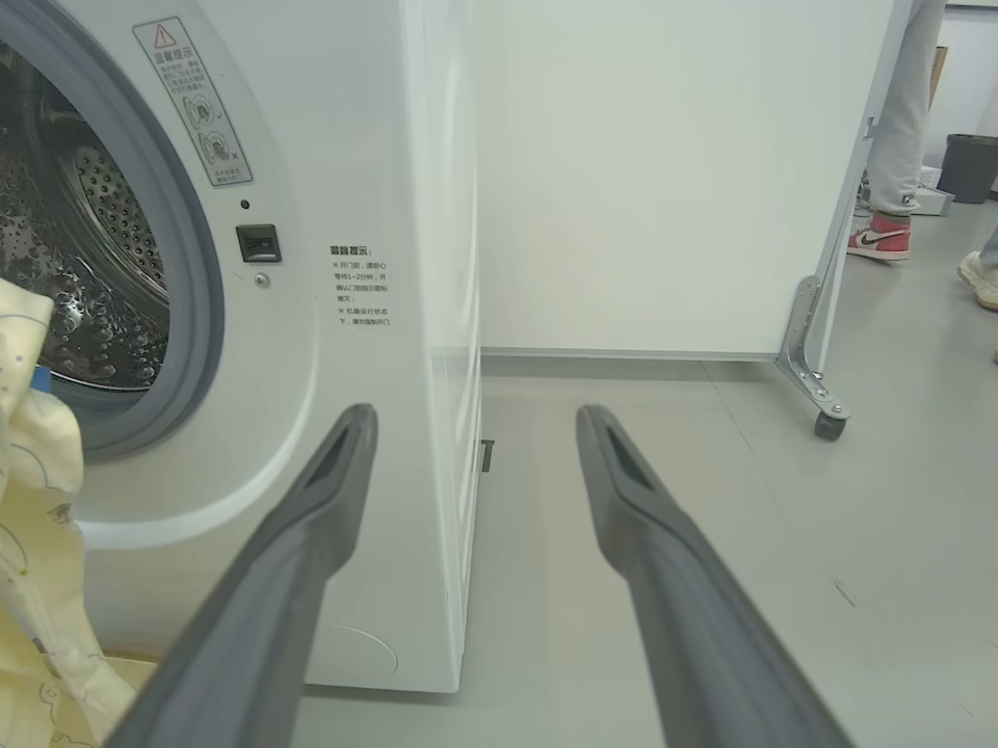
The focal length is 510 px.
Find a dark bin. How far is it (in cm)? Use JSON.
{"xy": [976, 167], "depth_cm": 215.5}
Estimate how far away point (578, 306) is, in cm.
95.5
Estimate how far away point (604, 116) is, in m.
0.782
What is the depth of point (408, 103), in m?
0.240
